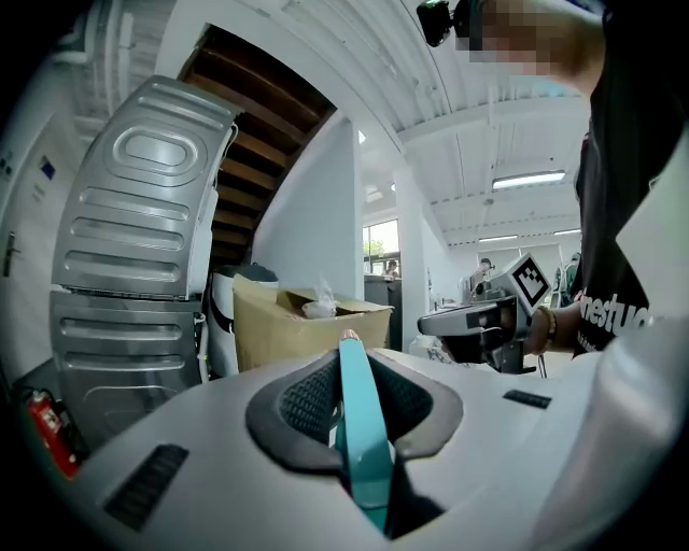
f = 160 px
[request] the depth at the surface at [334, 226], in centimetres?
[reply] roughly 111.7 cm
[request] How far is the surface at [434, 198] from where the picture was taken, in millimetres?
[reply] roughly 2747 mm
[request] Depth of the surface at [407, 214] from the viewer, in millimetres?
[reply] roughly 1668 mm
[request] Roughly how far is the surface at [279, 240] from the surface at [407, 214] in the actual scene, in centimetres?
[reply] roughly 139.0 cm
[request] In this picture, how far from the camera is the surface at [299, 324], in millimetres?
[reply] roughly 404 mm
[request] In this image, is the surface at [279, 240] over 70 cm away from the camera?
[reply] yes
